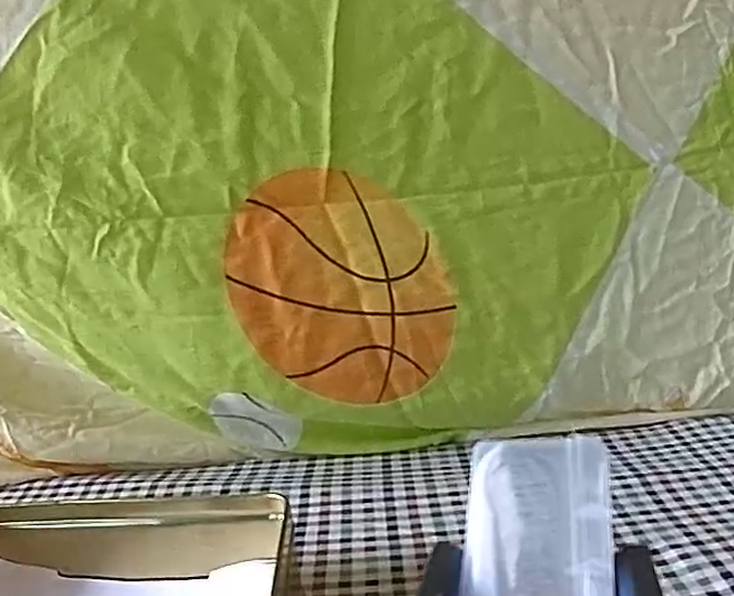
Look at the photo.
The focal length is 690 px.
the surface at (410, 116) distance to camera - 0.447 m.
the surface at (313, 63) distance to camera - 0.435 m.
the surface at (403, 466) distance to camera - 0.477 m.
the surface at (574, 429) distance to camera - 0.501 m.
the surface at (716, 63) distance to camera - 0.467 m.
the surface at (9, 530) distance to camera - 0.330 m.
